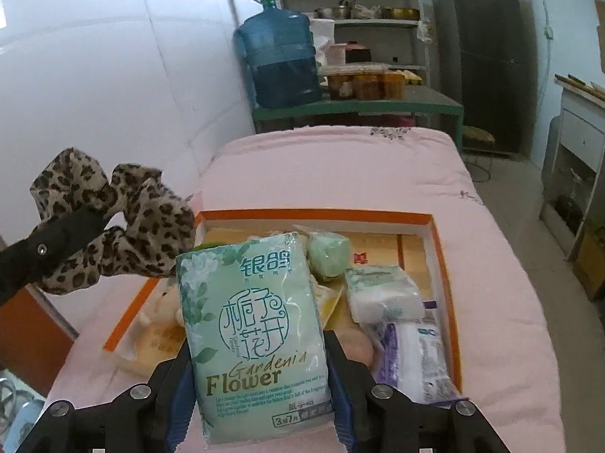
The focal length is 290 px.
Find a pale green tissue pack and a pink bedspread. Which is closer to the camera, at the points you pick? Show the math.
Pale green tissue pack: pixel (256, 334), depth ≈ 10.0 cm
Pink bedspread: pixel (502, 270), depth ≈ 24.4 cm
Comparison: 10.0 < 24.4
Closer: pale green tissue pack
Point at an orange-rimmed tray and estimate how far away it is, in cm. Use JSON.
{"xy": [439, 251], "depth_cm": 24.9}
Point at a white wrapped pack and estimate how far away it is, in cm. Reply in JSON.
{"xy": [381, 293], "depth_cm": 19.9}
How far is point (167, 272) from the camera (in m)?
0.15
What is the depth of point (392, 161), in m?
0.46
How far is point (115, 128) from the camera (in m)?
0.37
